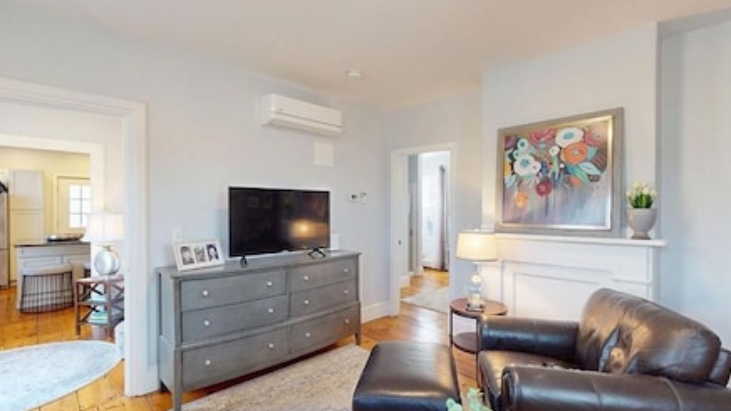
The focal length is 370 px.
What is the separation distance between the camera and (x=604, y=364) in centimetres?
179

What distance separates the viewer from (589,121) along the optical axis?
102 inches

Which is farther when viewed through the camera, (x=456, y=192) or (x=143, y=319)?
(x=456, y=192)

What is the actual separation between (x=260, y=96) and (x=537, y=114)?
240 centimetres

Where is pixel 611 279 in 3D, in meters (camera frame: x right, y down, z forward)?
(1.73, 0.52, 2.50)

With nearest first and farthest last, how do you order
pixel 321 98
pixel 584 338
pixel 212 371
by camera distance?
1. pixel 584 338
2. pixel 212 371
3. pixel 321 98

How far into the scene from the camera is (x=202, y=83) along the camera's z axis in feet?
10.0

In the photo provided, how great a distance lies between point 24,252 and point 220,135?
4.00 meters

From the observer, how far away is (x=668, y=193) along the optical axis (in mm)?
2502

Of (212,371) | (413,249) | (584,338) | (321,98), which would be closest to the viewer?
(584,338)

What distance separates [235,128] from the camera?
3.27 metres

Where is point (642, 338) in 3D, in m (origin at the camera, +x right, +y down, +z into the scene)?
(1.25, 0.60, 1.59)

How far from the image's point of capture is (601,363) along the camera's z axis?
182 cm

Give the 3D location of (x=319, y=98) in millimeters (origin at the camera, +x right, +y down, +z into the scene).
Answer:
(-472, -1123, 3904)

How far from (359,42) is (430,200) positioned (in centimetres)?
546

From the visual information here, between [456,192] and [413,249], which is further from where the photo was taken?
[413,249]

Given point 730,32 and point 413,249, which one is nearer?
point 730,32

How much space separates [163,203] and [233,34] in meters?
1.36

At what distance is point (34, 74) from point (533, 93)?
11.3 feet

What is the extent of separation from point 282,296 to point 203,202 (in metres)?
1.01

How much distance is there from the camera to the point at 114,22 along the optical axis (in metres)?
2.50

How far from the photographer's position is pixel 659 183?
2507 millimetres

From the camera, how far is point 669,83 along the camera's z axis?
8.19 feet
